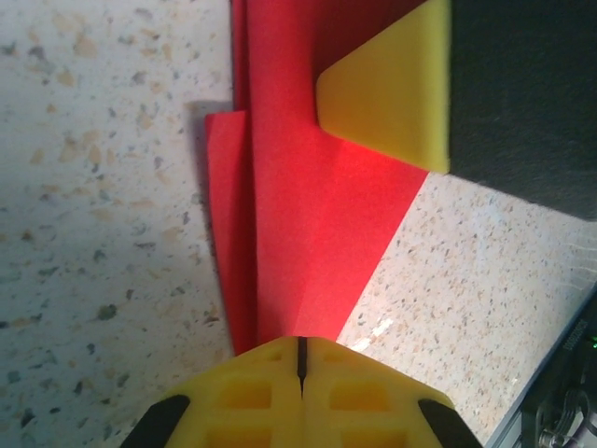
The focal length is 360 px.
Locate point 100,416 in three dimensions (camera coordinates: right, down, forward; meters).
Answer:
(-0.042, 0.041, 0.077)

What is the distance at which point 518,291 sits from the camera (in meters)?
0.22

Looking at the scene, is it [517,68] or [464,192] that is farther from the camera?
[464,192]

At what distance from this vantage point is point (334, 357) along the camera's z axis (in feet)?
0.26

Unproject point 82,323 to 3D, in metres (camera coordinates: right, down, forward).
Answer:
(-0.043, 0.020, 0.072)

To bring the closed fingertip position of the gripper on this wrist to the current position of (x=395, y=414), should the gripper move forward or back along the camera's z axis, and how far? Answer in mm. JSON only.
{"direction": "back", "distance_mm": 35}

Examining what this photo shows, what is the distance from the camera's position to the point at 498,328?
21.1cm

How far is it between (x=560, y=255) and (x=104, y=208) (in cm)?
30.5

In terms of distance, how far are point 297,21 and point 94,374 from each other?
94mm

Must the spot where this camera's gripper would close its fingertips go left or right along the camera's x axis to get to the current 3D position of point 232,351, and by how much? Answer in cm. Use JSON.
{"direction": "left", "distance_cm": 1.9}

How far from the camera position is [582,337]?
0.31 m

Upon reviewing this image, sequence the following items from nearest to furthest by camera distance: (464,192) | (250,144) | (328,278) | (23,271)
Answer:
(23,271)
(250,144)
(328,278)
(464,192)

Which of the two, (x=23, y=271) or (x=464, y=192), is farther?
(x=464, y=192)

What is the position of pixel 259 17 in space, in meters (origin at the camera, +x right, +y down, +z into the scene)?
(-0.009, -0.048, 0.084)

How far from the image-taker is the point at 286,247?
100 mm

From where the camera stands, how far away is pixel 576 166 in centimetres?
7.1

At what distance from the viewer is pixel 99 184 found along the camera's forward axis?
71 mm

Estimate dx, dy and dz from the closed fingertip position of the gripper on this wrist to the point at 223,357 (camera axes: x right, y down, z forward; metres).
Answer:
(-0.021, 0.001, 0.001)

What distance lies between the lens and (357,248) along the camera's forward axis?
121mm

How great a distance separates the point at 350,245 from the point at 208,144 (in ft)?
0.19

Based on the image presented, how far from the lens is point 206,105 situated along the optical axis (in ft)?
0.27

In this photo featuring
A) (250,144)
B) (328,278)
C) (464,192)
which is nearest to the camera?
(250,144)

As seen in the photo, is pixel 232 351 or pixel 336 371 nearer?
pixel 336 371

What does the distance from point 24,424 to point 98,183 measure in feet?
0.16

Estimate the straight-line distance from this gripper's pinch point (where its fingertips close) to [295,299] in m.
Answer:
0.02

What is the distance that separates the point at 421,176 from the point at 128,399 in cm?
11.6
